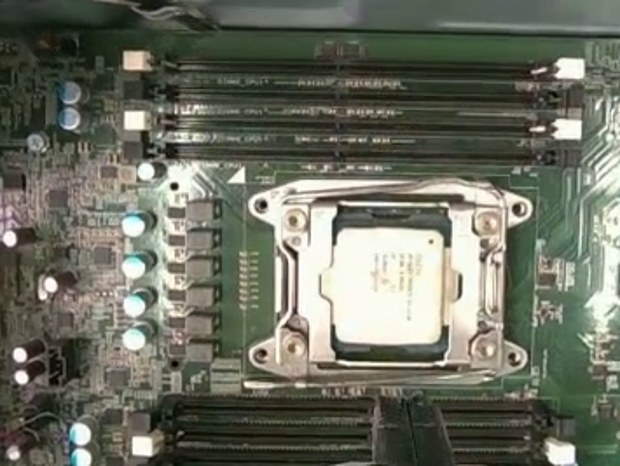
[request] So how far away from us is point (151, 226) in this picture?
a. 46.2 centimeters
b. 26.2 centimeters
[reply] b
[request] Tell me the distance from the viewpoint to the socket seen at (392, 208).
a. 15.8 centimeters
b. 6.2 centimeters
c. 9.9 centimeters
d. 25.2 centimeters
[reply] d
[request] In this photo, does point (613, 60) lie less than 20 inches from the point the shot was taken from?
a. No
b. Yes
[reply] b
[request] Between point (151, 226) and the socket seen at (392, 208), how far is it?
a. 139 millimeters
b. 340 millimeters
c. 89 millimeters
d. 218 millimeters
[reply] c
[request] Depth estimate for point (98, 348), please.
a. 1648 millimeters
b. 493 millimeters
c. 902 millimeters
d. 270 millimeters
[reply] d
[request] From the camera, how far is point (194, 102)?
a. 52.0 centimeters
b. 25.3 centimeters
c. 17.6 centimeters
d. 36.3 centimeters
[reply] b
